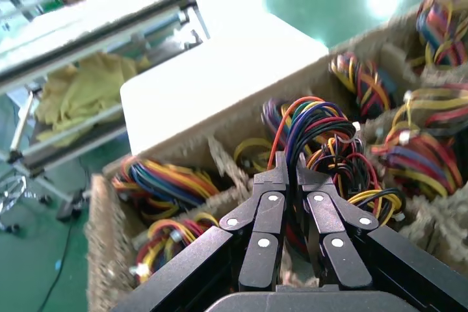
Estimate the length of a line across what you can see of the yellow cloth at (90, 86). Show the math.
Physical span ≈ 63.8 cm
Edges: (35, 112), (146, 61)
Span in pixels = √((146 - 35)² + (112 - 61)²) = 122 px
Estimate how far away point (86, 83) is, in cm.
131.0
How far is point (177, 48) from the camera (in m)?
1.729
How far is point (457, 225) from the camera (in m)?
0.167
